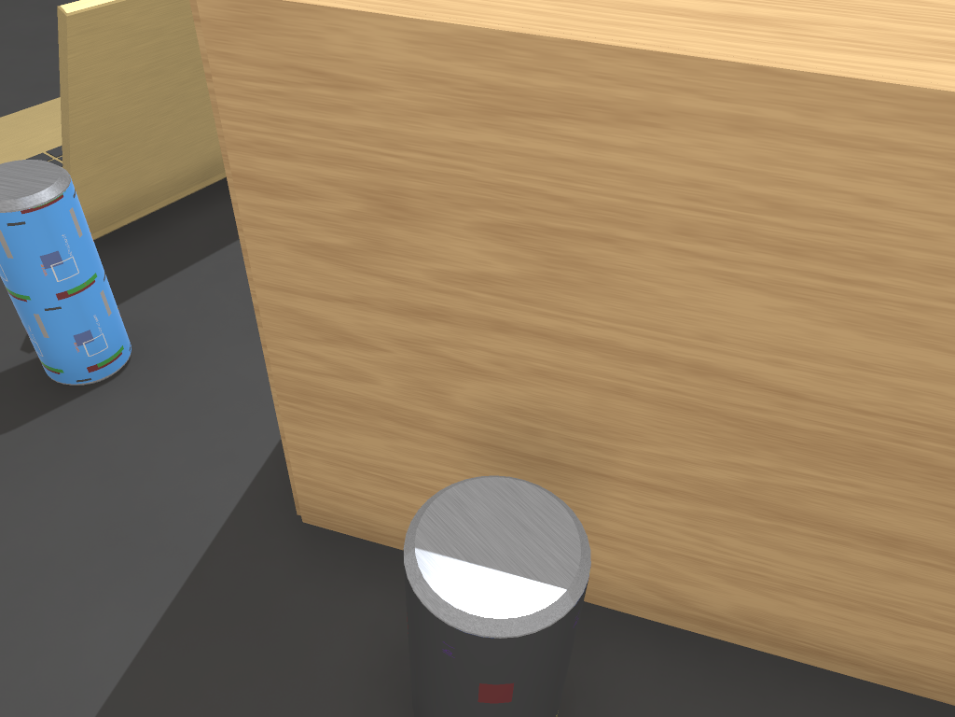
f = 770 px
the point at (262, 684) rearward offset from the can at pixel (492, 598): 0.100 m
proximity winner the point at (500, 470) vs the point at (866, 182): The point at (866, 182)
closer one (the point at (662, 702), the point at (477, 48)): The point at (477, 48)
